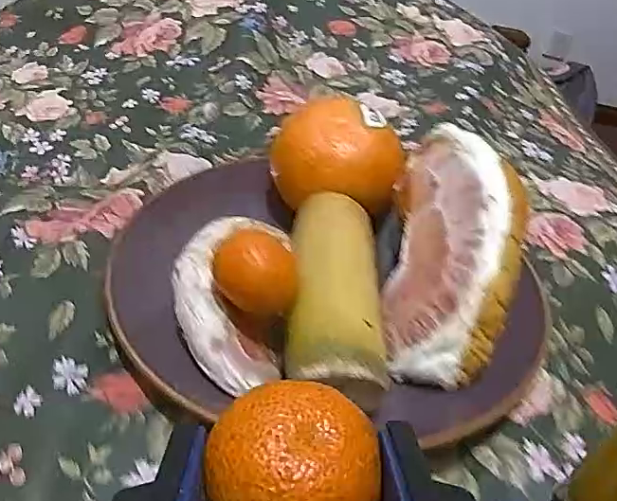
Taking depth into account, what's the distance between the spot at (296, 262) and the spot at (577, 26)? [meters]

Just about 1.793 m.

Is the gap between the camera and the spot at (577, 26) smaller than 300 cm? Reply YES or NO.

YES

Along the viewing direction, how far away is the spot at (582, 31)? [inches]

Roughly 64.2 in.

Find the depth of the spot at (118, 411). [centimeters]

The depth is 19.5 cm.

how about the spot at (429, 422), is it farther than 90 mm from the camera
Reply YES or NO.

YES

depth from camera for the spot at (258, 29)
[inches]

The camera is 18.7 in from the spot at (258, 29).

